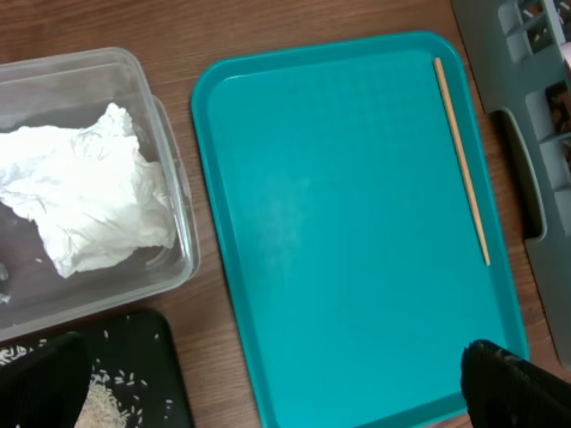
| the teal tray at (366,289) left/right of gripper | right |
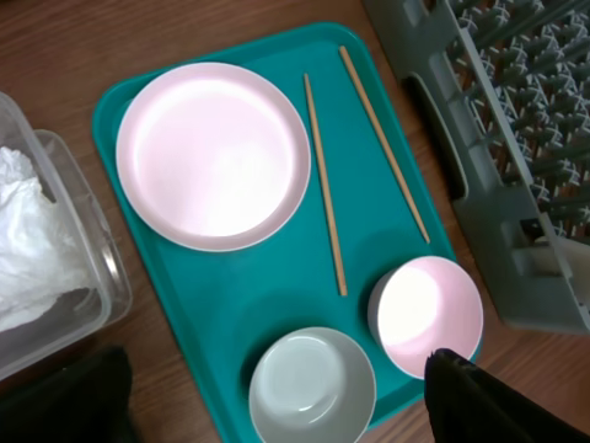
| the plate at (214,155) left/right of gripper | left |
